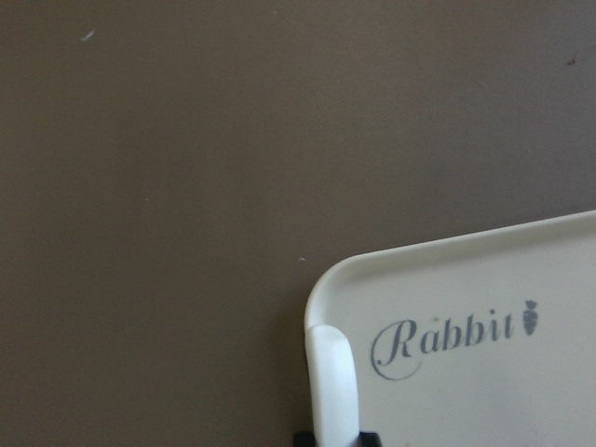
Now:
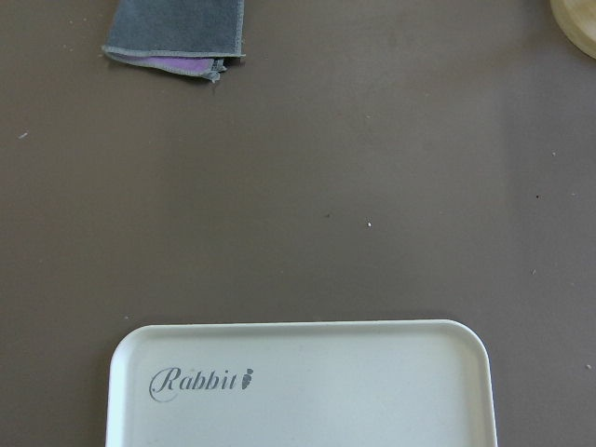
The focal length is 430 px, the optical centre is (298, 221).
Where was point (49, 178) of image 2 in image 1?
[139, 82]
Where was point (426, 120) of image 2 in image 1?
out of view
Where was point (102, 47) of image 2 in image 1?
out of view
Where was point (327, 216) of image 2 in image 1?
[572, 62]
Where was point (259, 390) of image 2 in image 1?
[556, 332]
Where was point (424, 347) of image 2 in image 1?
out of view
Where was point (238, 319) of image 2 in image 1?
[486, 229]
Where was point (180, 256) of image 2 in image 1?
[365, 154]
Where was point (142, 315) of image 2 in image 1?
[329, 248]
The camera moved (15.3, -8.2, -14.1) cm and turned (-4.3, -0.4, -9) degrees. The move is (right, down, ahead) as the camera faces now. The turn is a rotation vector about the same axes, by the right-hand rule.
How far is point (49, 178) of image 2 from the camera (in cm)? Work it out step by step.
Match in image 1: (139, 82)
Lens distortion: small
Corrected for the turn = (139, 82) rotated by (4.3, 0.4, 9) degrees = (165, 22)
Parallax in y = 22 − 178 = -156 px
Pixels from centre = 22 − 221 = -199 px
Depth = (focal length × move down − pixels from centre × move ahead) / parallax = (430 × (-8.2) − (-199) × (-14.1)) / (-156) = (-3526 − 2805.9) / (-156) = -6331.9 / (-156) = 40.6 cm
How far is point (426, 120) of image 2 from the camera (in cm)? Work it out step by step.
Match in image 1: out of view, so can't triangulate
Depth by eye ≈ 39.9 cm
